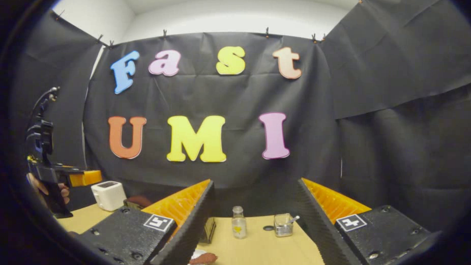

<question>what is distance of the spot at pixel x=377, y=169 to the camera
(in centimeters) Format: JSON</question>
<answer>{"estimate_cm": 57.6}</answer>
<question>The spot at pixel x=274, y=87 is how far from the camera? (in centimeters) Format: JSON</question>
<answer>{"estimate_cm": 100.5}</answer>
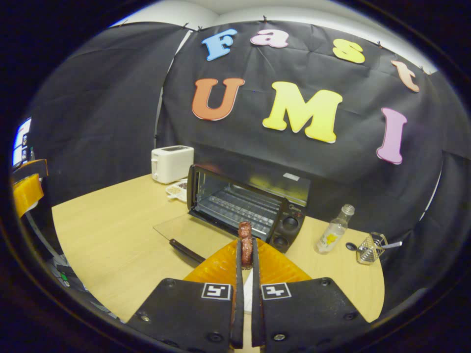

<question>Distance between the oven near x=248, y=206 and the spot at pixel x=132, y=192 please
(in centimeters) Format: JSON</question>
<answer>{"estimate_cm": 50.7}</answer>
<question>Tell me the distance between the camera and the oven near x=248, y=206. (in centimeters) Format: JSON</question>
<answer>{"estimate_cm": 55.3}</answer>
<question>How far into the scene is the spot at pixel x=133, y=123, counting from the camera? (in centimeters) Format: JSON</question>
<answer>{"estimate_cm": 82.1}</answer>
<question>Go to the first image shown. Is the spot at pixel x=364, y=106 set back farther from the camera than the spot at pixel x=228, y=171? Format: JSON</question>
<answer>{"estimate": false}</answer>
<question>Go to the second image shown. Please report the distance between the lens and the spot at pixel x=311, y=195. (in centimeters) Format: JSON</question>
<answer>{"estimate_cm": 72.3}</answer>
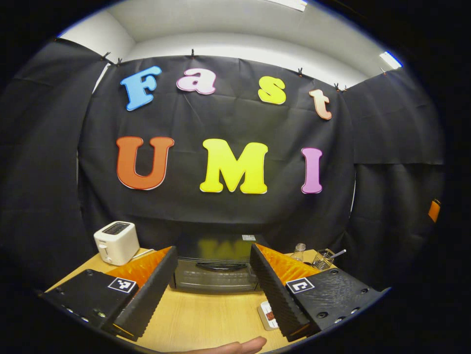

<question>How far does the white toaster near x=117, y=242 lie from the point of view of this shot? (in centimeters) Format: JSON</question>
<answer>{"estimate_cm": 41.4}</answer>
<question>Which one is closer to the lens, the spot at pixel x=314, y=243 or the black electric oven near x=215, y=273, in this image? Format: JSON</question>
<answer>{"estimate": "black electric oven near x=215, y=273"}</answer>
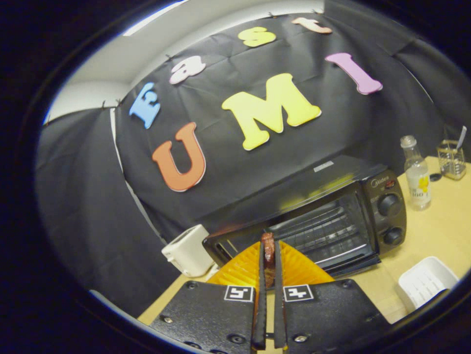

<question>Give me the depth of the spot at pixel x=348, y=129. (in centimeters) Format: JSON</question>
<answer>{"estimate_cm": 48.5}</answer>
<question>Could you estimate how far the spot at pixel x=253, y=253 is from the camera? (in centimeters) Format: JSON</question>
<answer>{"estimate_cm": 11.3}</answer>
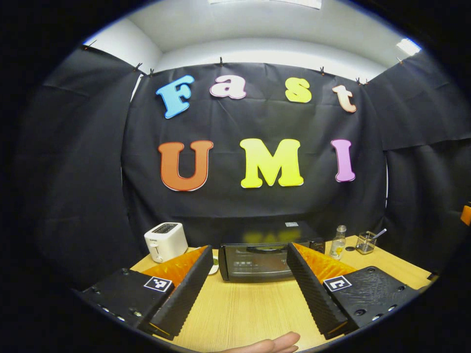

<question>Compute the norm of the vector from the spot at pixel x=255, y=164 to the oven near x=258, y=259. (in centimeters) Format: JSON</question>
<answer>{"estimate_cm": 57.5}</answer>
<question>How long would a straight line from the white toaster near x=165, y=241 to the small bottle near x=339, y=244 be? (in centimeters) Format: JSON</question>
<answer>{"estimate_cm": 68.9}</answer>
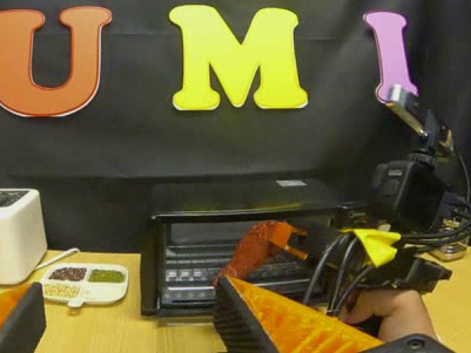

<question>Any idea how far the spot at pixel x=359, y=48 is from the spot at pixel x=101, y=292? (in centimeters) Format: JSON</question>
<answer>{"estimate_cm": 96.0}</answer>
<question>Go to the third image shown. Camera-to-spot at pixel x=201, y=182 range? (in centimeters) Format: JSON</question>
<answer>{"estimate_cm": 77.6}</answer>
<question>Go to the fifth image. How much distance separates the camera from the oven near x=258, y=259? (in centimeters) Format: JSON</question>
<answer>{"estimate_cm": 42.4}</answer>
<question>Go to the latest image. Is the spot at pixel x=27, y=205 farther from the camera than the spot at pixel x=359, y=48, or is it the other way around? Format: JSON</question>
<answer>{"estimate": "spot at pixel x=359, y=48"}</answer>
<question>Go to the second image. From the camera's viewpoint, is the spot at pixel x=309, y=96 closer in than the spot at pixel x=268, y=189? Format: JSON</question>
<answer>{"estimate": false}</answer>
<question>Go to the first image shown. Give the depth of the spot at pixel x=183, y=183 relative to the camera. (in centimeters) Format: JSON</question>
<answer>{"estimate_cm": 91.3}</answer>
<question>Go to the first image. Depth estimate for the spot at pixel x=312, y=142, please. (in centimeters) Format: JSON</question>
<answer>{"estimate_cm": 98.2}</answer>
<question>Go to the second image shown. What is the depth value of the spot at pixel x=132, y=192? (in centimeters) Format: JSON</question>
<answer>{"estimate_cm": 58.6}</answer>
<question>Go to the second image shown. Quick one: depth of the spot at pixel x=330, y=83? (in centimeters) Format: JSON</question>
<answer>{"estimate_cm": 55.0}</answer>
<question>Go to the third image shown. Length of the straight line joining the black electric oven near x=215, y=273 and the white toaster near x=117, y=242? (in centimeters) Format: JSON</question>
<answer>{"estimate_cm": 38.9}</answer>
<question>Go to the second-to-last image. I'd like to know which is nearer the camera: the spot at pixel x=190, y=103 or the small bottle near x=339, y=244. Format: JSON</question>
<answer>{"estimate": "small bottle near x=339, y=244"}</answer>
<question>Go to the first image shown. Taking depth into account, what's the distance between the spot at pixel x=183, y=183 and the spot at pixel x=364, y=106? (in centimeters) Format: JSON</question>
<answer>{"estimate_cm": 114.2}</answer>
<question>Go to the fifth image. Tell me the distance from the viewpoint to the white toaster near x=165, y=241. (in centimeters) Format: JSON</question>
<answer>{"estimate_cm": 53.2}</answer>
